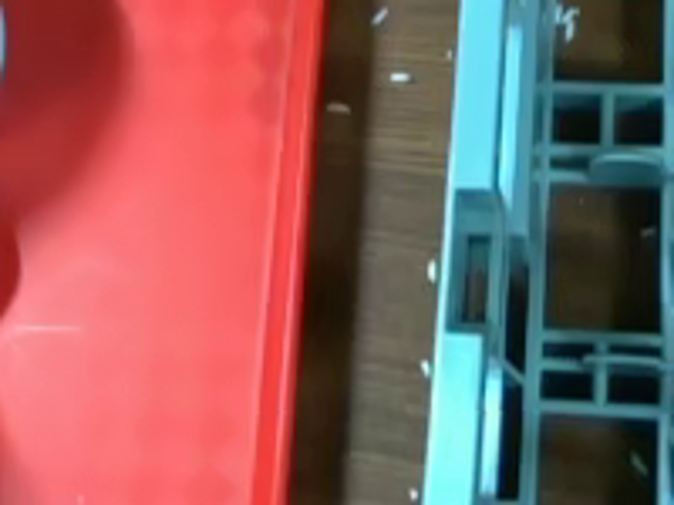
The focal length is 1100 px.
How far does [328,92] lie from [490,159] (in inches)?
5.14

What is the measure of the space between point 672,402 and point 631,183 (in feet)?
0.200

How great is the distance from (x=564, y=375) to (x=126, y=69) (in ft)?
0.556

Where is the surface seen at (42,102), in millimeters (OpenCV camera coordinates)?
(-94, -49, 361)

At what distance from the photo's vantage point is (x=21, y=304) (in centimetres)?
34.7

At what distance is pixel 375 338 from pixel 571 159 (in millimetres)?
77

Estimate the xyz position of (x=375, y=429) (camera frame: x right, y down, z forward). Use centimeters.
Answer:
(1.2, 5.0, 31.8)

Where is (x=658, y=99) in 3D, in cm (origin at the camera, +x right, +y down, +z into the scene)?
(9.2, -4.4, 30.1)

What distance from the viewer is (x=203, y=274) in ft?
1.104

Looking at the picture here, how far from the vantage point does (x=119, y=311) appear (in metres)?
0.340

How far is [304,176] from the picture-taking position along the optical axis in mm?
321

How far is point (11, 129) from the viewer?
361 millimetres

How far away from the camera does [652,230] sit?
0.305m

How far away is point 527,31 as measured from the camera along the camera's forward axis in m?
0.263

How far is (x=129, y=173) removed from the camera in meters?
0.349

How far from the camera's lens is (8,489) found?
0.336 meters
